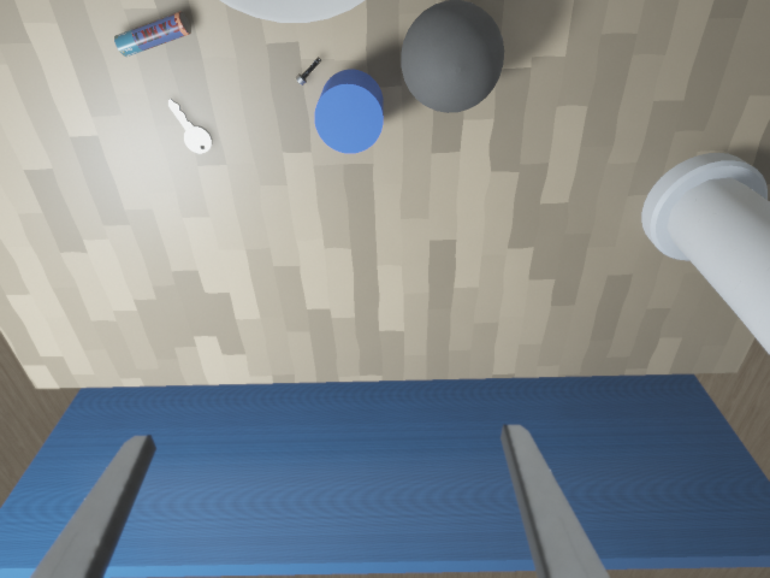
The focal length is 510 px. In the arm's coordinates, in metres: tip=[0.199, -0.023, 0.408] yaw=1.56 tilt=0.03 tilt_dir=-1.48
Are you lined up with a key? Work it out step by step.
Key: pixel (193, 131)
Going straight down, the gripper lands at: (369, 70)
Offset right in the image: about -0.136 m
Offset up in the image: about -0.042 m
Image right, in the arm's axes = (cos(yaw), sin(yaw)) = (cos(1.56), sin(1.56)) = (0.011, 1.000)
Image up, in the arm's axes = (-sin(yaw), cos(yaw)) = (-1.000, 0.011)
Move = offset right * image right + offset up * image up = -0.136 * (0.011, 1.000) + (-0.042) * (-1.000, 0.011) = (0.041, -0.136) m
Target = tip + move = (0.199, -0.023) + (0.041, -0.136) = (0.240, -0.159) m
Length of the move = sqrt(0.041^2 + (-0.136)^2) = 0.142 m
Lined up (within 0.02 m)? 0.142 >= 0.02, so no
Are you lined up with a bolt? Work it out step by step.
Bolt: pixel (307, 71)
Going straight down, the gripper lands at: (369, 70)
Offset right in the image: about -0.044 m
Offset up in the image: about 0.001 m
Image right, in the arm's axes = (cos(yaw), sin(yaw)) = (cos(1.56), sin(1.56)) = (0.011, 1.000)
Image up, in the arm's axes = (-sin(yaw), cos(yaw)) = (-1.000, 0.011)
Move = offset right * image right + offset up * image up = -0.044 * (0.011, 1.000) + 0.001 * (-1.000, 0.011) = (-0.001, -0.044) m
Target = tip + move = (0.199, -0.023) + (-0.001, -0.044) = (0.198, -0.067) m
Length of the move = sqrt((-0.001)^2 + (-0.044)^2) = 0.044 m
Lined up (within 0.02 m)? 0.044 >= 0.02, so no
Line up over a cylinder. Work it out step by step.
Cylinder: pixel (349, 112)
Going straight down, the gripper lands at: (369, 70)
Offset right in the image: about -0.013 m
Offset up in the image: about -0.017 m
Image right, in the arm's axes = (cos(yaw), sin(yaw)) = (cos(1.56), sin(1.56)) = (0.011, 1.000)
Image up, in the arm's axes = (-sin(yaw), cos(yaw)) = (-1.000, 0.011)
Move = offset right * image right + offset up * image up = -0.013 * (0.011, 1.000) + (-0.017) * (-1.000, 0.011) = (0.017, -0.013) m
Target = tip + move = (0.199, -0.023) + (0.017, -0.013) = (0.216, -0.036) m
Length of the move = sqrt(0.017^2 + (-0.013)^2) = 0.021 m
Already lined up (within 0.02 m)? 0.021 >= 0.02, so no
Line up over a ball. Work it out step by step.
Ball: pixel (452, 55)
Going straight down, the gripper lands at: (369, 70)
Offset right in the image: about 0.052 m
Offset up in the image: about 0.022 m
Image right, in the arm's axes = (cos(yaw), sin(yaw)) = (cos(1.56), sin(1.56)) = (0.011, 1.000)
Image up, in the arm's axes = (-sin(yaw), cos(yaw)) = (-1.000, 0.011)
Move = offset right * image right + offset up * image up = 0.052 * (0.011, 1.000) + 0.022 * (-1.000, 0.011) = (-0.021, 0.052) m
Target = tip + move = (0.199, -0.023) + (-0.021, 0.052) = (0.178, 0.029) m
Length of the move = sqrt((-0.021)^2 + 0.052^2) = 0.056 m
Already lined up (within 0.02 m)? 0.056 >= 0.02, so no
